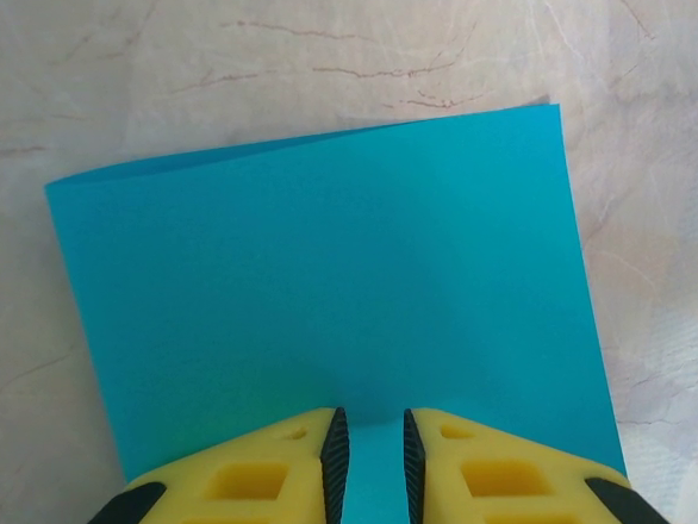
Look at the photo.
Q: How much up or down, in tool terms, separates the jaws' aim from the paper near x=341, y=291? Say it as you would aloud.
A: up by three centimetres
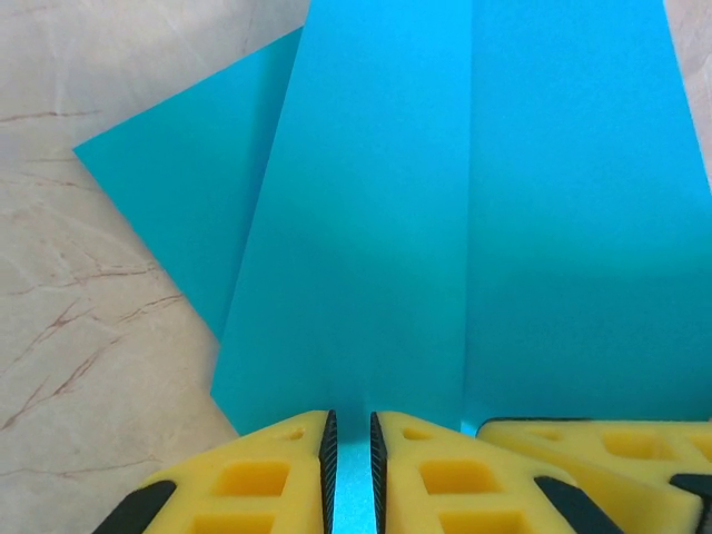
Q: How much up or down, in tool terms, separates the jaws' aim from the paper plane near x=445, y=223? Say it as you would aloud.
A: up by four centimetres
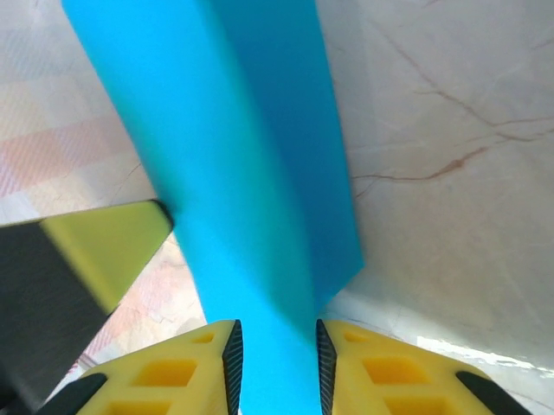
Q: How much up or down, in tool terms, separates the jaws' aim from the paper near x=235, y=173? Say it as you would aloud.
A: up by four centimetres
